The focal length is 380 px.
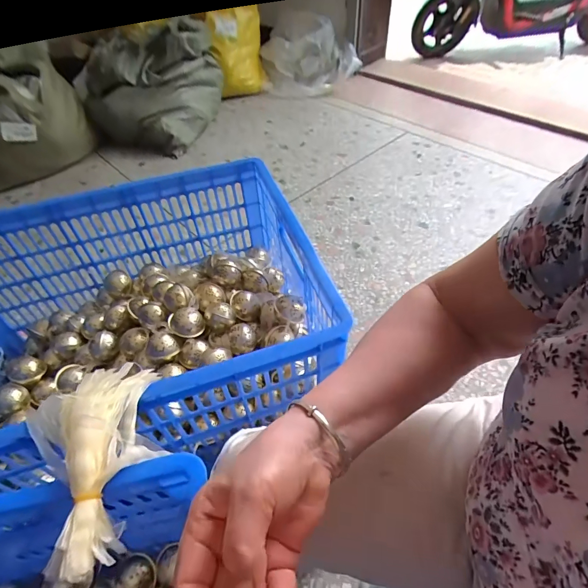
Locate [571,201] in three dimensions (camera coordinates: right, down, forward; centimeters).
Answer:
(16.1, -5.3, 22.1)

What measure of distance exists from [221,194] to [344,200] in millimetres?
655

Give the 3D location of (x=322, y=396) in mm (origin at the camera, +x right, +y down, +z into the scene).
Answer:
(21, 75, 278)

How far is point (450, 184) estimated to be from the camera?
1380 millimetres

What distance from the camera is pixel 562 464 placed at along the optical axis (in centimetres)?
19.2

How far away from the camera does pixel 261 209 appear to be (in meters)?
0.84

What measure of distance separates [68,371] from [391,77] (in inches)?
70.04

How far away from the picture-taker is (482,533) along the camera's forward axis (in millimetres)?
259

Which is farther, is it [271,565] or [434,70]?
[434,70]

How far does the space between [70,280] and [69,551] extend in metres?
0.63

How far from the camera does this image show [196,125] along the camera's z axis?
5.053ft

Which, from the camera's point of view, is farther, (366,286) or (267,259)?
(366,286)

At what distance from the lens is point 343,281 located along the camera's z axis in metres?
1.10

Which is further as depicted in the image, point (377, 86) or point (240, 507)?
point (377, 86)

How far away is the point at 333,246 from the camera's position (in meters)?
1.19

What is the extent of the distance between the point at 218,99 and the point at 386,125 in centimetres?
73.0

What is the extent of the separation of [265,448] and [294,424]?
0.03m

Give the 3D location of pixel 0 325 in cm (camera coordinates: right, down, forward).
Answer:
(-64.1, 6.8, 83.4)

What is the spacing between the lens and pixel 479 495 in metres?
0.28

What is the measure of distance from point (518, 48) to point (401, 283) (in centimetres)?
133.9

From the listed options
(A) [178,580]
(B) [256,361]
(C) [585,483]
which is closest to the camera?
(C) [585,483]

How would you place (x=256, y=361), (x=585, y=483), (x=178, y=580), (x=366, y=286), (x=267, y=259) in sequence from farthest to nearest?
1. (x=366, y=286)
2. (x=267, y=259)
3. (x=256, y=361)
4. (x=178, y=580)
5. (x=585, y=483)

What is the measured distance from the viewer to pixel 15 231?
0.70 m
